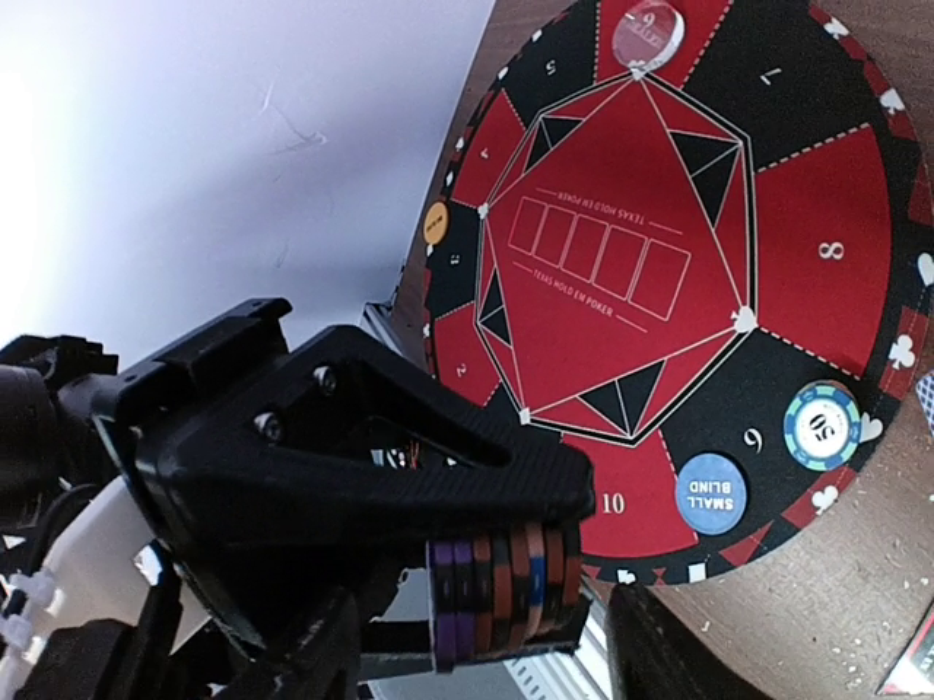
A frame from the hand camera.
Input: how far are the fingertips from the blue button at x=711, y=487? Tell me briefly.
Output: 21 cm from the fingertips.
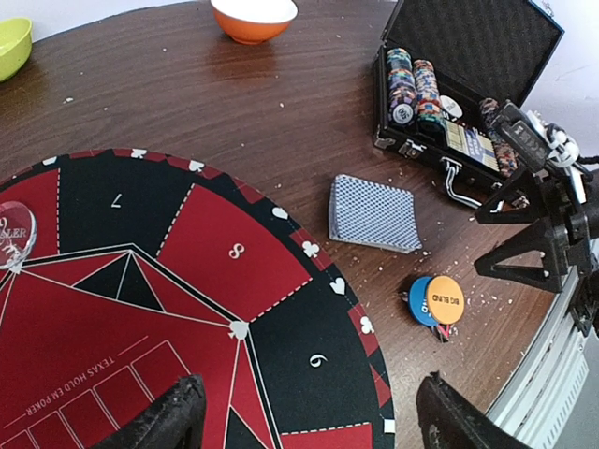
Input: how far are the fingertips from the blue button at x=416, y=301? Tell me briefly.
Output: 21 cm from the fingertips.
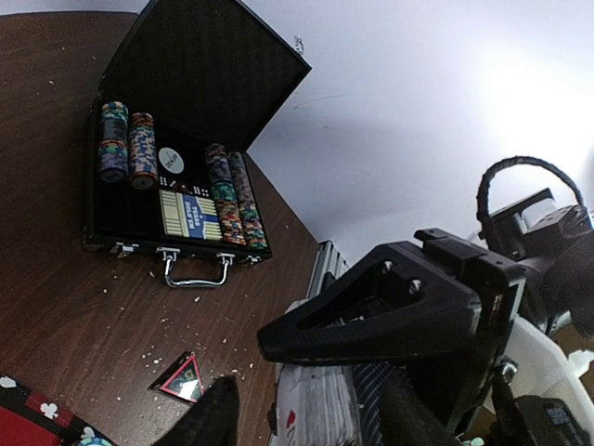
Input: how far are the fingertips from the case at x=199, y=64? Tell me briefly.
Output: 44 cm from the fingertips.
